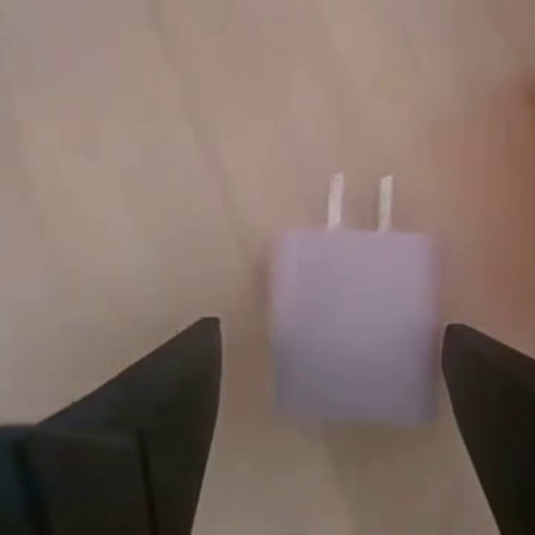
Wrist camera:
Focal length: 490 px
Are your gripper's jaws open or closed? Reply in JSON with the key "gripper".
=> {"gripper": "open"}
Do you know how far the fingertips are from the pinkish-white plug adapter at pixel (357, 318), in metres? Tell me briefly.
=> 0.008 m from the fingertips.
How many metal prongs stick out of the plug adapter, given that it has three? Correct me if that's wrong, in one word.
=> Two
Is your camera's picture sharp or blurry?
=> Blurry and soft
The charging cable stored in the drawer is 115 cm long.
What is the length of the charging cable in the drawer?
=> 115 cm
